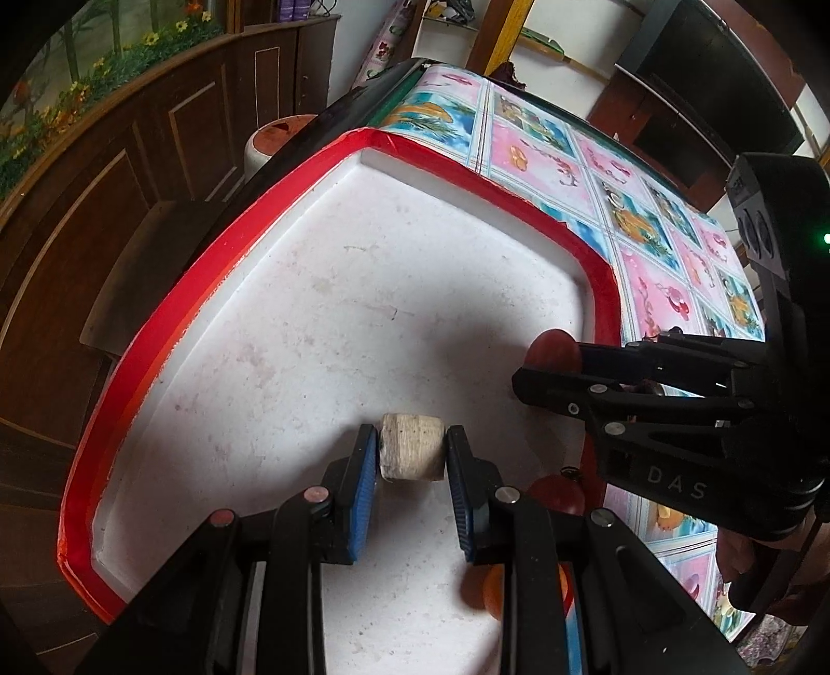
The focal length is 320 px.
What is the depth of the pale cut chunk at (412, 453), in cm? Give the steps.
Real size ≈ 2.4 cm
Endpoints: (412, 415), (412, 481)
Size in pixels = 481 − 415 = 66 px
Distance = focal length × real size ÷ size in pixels = 320 × 2.4 ÷ 66 = 11.6 cm
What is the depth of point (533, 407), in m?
0.154
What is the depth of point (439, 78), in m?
0.319
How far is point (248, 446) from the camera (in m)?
0.112
